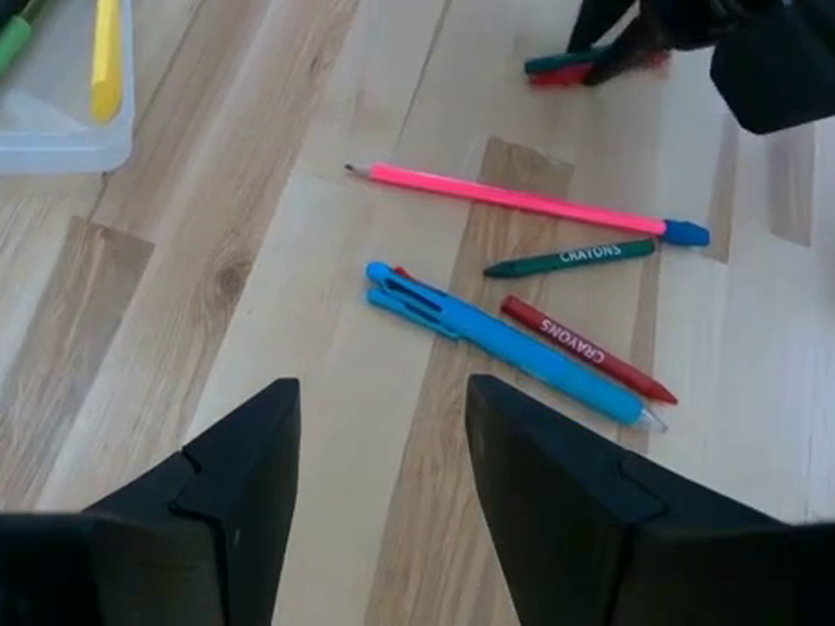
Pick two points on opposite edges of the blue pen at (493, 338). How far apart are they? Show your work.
Real size: about 14.3 cm
Opposite edges: (370, 279), (657, 417)
Apparent size = sqrt((657 - 370)^2 + (417 - 279)^2) = 318 px
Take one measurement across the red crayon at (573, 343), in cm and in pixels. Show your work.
Real size: about 8.8 cm
Opposite edges: (504, 302), (674, 403)
Apparent size = sqrt((674 - 504)^2 + (403 - 302)^2) = 198 px
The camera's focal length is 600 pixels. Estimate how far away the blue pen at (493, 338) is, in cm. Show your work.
Distance = focal length * real size / apparent size = 600 * 14.3 / 318 = 27.0 cm
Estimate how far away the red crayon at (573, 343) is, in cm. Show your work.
Distance = focal length * real size / apparent size = 600 * 8.8 / 198 = 26.7 cm
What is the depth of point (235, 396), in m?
0.25
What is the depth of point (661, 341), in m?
0.28
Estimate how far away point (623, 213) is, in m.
0.30
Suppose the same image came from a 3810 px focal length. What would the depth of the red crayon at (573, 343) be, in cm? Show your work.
Distance = focal length * real size / apparent size = 3810 * 8.8 / 198 = 169.3 cm
